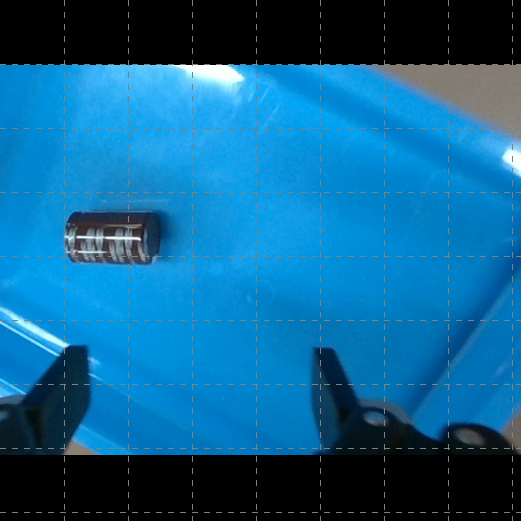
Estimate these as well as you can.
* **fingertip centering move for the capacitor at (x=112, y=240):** left 50 mm, then up 38 mm
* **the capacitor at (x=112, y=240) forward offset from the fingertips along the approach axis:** 77 mm
